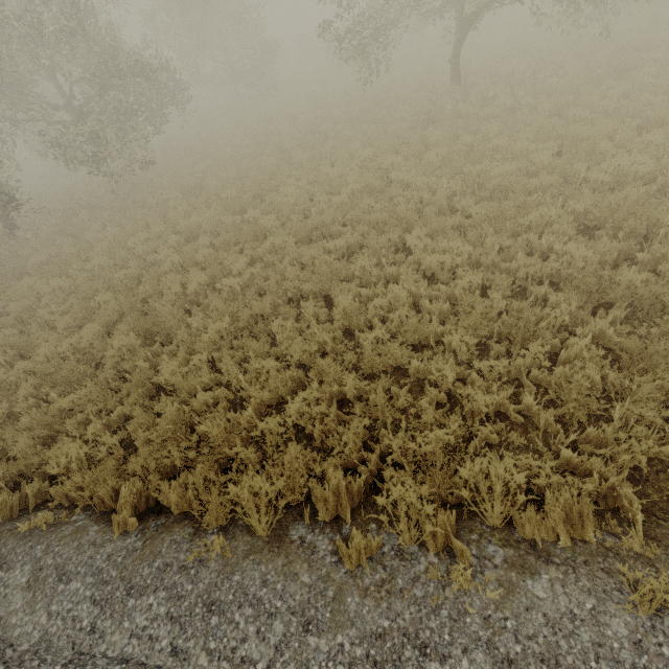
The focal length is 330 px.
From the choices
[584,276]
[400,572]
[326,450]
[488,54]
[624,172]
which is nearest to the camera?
[400,572]

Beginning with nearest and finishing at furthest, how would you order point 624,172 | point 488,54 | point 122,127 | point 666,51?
point 624,172 → point 666,51 → point 122,127 → point 488,54

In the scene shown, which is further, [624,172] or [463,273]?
[624,172]

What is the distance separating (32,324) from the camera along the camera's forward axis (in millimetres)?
8438

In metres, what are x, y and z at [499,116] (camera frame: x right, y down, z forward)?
(5.51, -7.29, 11.20)

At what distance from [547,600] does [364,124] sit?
51.5 ft

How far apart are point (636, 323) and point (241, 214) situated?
1015cm

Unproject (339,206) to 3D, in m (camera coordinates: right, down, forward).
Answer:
(0.13, -3.65, 9.52)

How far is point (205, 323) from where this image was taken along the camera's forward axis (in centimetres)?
702

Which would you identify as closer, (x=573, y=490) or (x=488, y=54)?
(x=573, y=490)

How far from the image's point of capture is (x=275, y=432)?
4734mm

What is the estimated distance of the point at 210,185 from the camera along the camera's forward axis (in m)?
13.3

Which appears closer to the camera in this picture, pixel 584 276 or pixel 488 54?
pixel 584 276

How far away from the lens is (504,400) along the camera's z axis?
13.8ft

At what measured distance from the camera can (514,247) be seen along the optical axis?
6.51m

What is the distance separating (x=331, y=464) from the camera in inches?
164

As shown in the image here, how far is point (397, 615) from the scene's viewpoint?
2.85 metres

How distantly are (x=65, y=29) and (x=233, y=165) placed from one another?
7.65 metres

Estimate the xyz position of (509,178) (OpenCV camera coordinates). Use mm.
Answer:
(4277, -3818, 8172)

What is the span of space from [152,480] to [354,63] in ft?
57.1

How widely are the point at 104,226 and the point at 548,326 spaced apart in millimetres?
16341

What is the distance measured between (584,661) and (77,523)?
561cm

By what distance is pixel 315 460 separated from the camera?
4508mm
